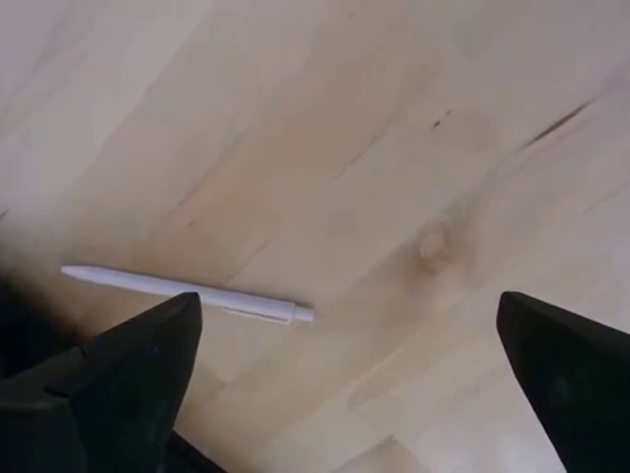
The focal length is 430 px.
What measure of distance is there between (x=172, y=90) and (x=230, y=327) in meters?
0.134

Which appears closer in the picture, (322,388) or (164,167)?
(164,167)

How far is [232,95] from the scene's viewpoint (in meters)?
0.201

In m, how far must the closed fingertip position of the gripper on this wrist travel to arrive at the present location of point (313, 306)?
0.131

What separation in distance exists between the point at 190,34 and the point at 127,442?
0.583ft

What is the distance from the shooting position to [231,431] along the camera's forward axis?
27.9 centimetres

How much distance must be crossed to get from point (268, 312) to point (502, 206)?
13.4cm

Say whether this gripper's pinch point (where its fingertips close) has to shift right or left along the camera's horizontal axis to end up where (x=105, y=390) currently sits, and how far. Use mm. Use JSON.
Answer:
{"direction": "left", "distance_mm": 40}

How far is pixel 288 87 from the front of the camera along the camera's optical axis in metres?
0.198

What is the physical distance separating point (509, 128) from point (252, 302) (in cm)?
15.7

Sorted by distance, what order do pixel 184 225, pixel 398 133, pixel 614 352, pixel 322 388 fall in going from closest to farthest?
1. pixel 614 352
2. pixel 398 133
3. pixel 184 225
4. pixel 322 388

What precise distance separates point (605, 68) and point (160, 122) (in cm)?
20.3

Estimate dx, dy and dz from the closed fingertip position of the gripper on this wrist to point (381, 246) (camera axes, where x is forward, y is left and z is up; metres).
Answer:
(0.113, -0.026, 0.015)

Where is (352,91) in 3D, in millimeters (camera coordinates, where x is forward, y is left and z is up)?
(196, -17, 66)

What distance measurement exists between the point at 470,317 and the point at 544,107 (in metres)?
0.112

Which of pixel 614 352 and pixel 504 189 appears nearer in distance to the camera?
pixel 614 352

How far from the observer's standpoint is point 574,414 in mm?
76

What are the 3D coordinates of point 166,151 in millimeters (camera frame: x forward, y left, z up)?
(214, 76, 43)

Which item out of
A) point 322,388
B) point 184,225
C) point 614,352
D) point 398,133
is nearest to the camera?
point 614,352

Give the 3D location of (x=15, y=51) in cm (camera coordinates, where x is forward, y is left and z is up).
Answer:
(20.2, 14.6, 8.9)

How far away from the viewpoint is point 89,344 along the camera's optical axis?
2.90 inches

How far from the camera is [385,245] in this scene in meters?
0.222

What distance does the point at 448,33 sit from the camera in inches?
7.24

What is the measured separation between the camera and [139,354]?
2.91 inches

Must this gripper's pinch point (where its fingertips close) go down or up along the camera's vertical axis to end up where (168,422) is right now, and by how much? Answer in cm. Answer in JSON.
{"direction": "down", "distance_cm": 1.8}

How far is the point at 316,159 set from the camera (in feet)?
0.685

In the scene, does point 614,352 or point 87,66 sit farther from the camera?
point 87,66
